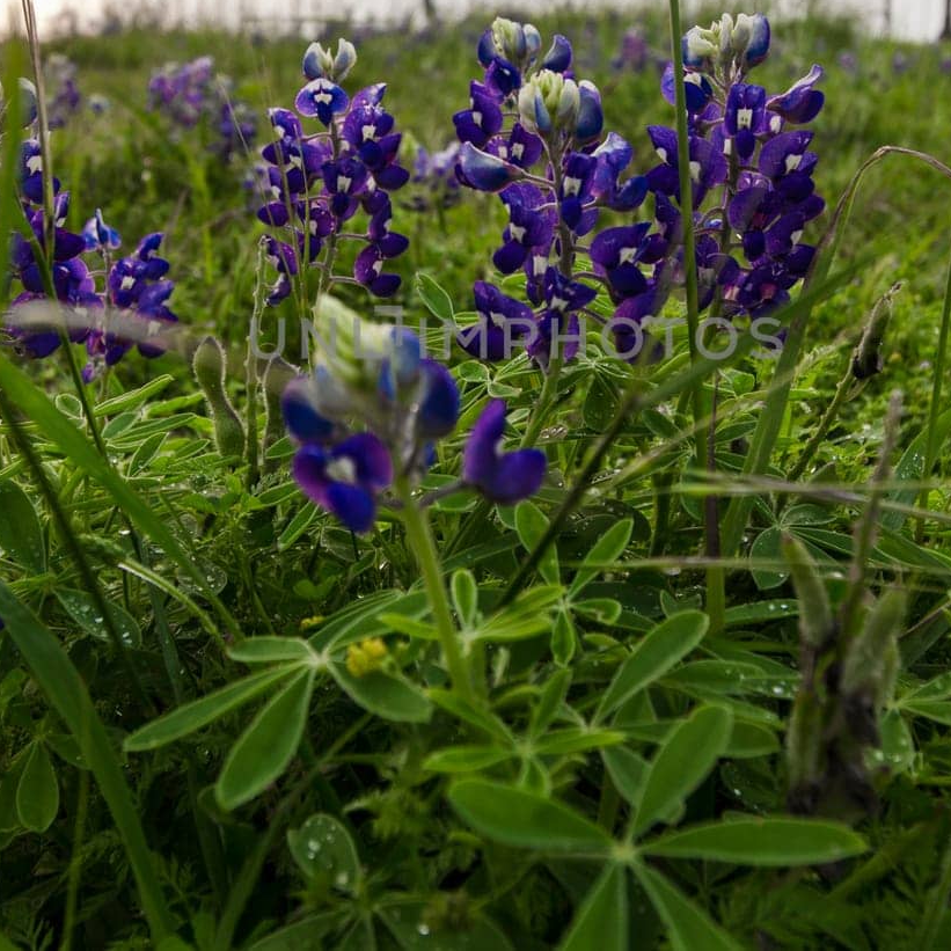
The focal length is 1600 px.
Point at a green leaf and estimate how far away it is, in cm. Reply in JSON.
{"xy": [79, 725], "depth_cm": 31.5}
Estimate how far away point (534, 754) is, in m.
0.301
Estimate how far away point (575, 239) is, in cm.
40.0
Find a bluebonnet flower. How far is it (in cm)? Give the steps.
Pixel: (539, 187)
Opposite edges: (535, 27), (542, 360)
Span in the image = sqrt((542 - 535)^2 + (360 - 27)^2) = 333 px
Actual span ≈ 8.3 cm
Distance = focal length * actual span / span in the image = 1600 * 8.3 / 333 = 39.9 cm
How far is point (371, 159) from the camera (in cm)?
44.1
